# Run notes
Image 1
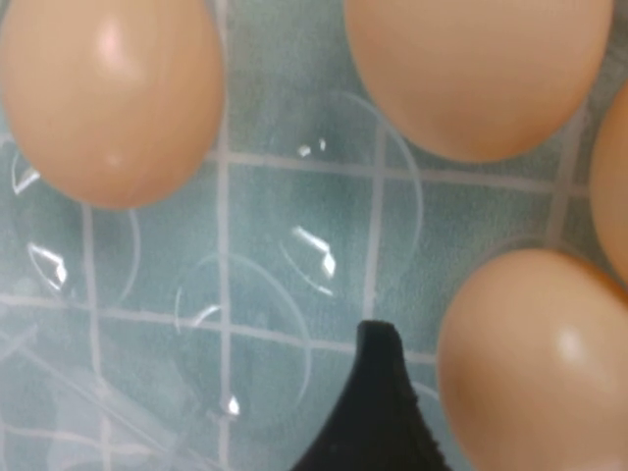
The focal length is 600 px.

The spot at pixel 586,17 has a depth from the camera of 9.2 cm.
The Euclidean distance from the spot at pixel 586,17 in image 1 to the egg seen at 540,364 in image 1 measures 5.8 cm.
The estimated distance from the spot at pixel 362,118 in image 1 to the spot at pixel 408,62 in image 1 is 4.4 cm.
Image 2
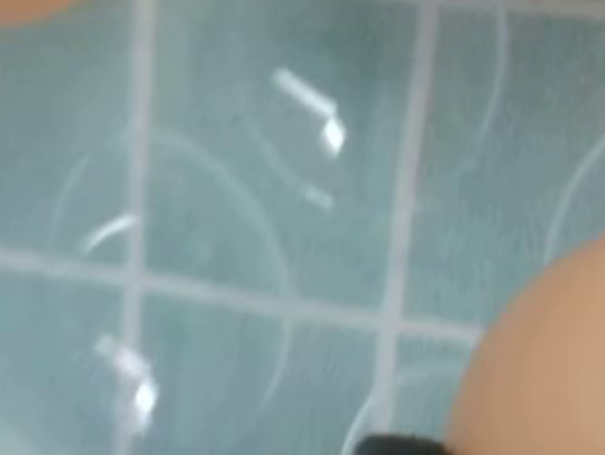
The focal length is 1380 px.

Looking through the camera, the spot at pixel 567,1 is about 18.5 cm away.
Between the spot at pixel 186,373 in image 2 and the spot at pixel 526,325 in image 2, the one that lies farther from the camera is the spot at pixel 186,373 in image 2.
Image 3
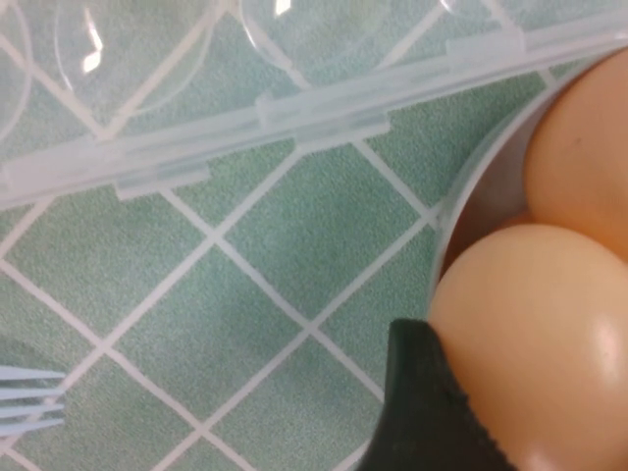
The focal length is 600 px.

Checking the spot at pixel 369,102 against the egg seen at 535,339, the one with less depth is the egg seen at 535,339.
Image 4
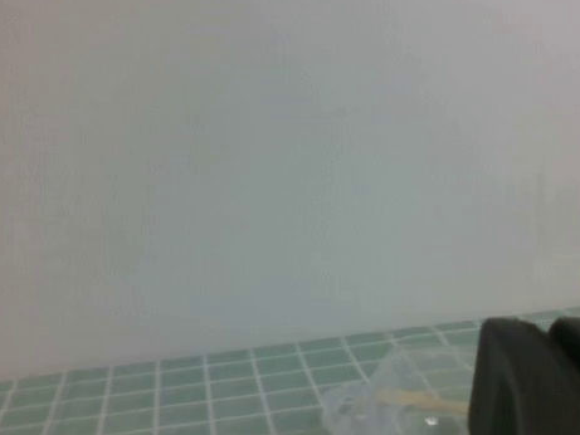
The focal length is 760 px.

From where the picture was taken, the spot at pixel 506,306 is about 81.5 cm away.
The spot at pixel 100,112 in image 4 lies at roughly 69.7 cm from the camera.
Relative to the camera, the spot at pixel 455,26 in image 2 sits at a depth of 18.9 cm.
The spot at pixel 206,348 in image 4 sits 78.4 cm from the camera.
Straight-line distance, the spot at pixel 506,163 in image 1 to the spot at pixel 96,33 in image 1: 8.9 cm.
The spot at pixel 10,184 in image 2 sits 21.2 cm from the camera.
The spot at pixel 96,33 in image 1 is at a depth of 10.6 cm.
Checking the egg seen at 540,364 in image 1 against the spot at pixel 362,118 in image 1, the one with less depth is the egg seen at 540,364 in image 1.
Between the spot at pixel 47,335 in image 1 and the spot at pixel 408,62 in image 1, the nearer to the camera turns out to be the spot at pixel 408,62 in image 1.
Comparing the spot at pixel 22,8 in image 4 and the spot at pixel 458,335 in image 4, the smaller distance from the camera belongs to the spot at pixel 22,8 in image 4.
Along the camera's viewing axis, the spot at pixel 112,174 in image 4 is 71.6 cm out.
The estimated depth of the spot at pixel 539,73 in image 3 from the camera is 15.9 cm.
